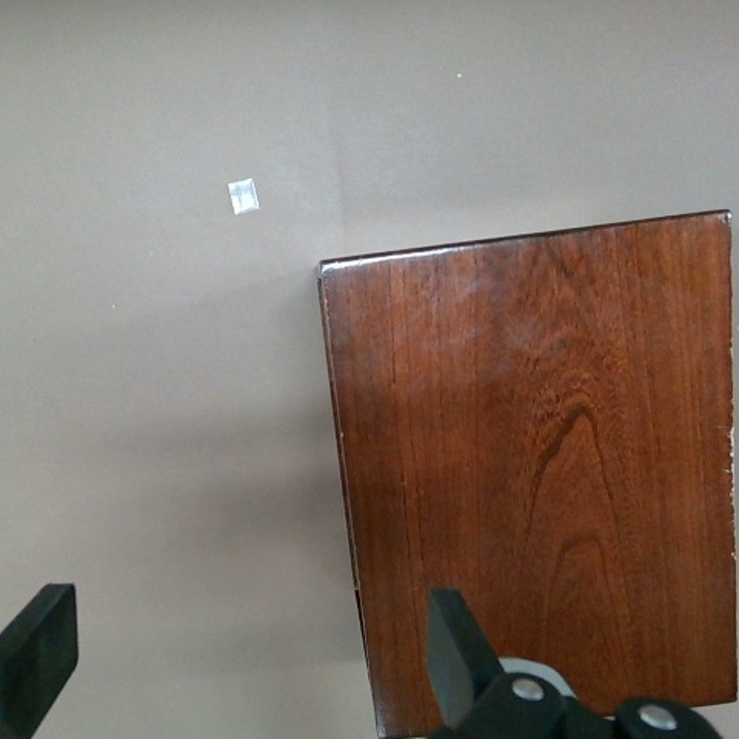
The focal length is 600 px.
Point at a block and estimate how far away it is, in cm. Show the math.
Location: (530, 385)
Opposite edges: (522, 235), (571, 685)
Apparent span = √((571 - 522)² + (685 - 235)²) = 453 px
True span ≈ 31.4 cm
Depth = focal length · true span / apparent span = 600 · 31.4 / 453 = 41.6 cm
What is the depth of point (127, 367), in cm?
59.7
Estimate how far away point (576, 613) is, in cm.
40.8
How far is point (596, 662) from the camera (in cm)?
41.4
